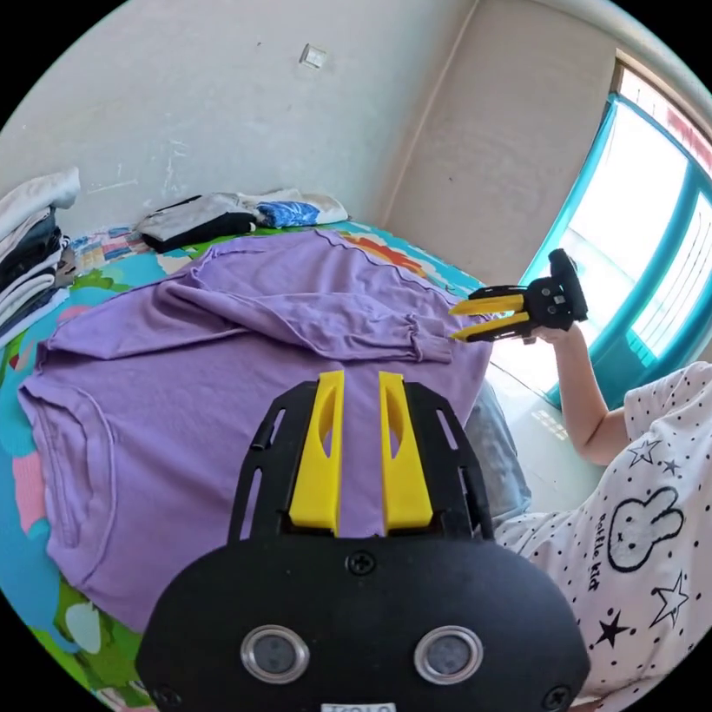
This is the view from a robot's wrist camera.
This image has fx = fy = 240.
Of the surface at [382, 268] and the surface at [238, 177], the one farther from the camera is the surface at [238, 177].
The surface at [338, 317] lies at roughly 35.9 centimeters from the camera.
The depth of the surface at [230, 393] is 24.1 centimeters.
Straight-line distance, the surface at [551, 301] to the surface at [260, 286]: 44.5 centimeters.
The camera is separated from the surface at [551, 301] by 25.2 centimeters.
